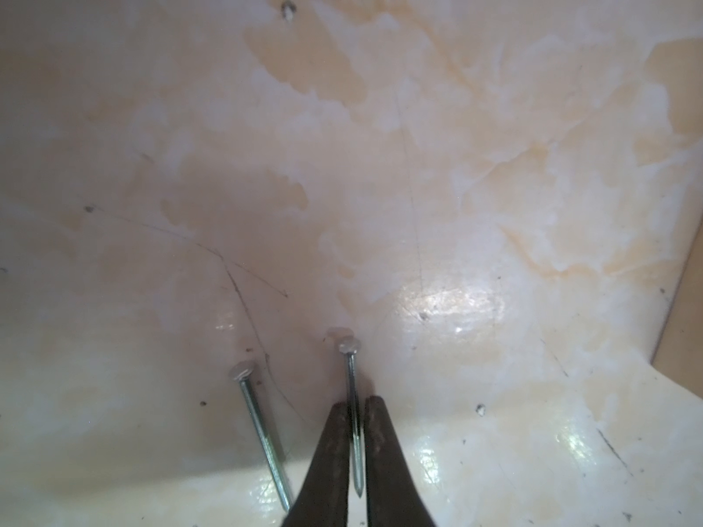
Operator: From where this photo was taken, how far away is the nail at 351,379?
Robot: 0.093 m
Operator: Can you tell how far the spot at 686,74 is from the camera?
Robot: 0.079 m
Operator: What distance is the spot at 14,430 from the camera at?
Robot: 0.086 m
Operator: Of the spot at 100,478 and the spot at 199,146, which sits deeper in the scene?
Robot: The spot at 100,478
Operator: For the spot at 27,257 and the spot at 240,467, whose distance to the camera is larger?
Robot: The spot at 240,467
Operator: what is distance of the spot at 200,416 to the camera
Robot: 0.092 m
